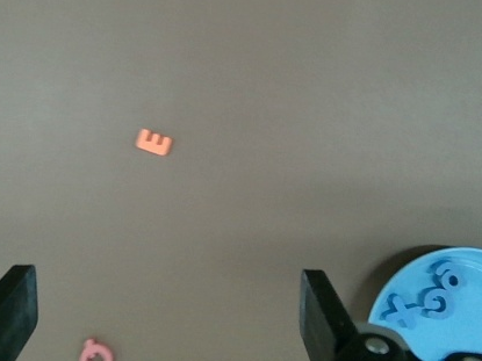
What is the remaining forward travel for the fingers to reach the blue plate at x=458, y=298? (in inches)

11.4 inches

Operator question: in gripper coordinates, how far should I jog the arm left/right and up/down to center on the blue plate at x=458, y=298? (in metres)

Right by 0.281 metres and down by 0.149 metres

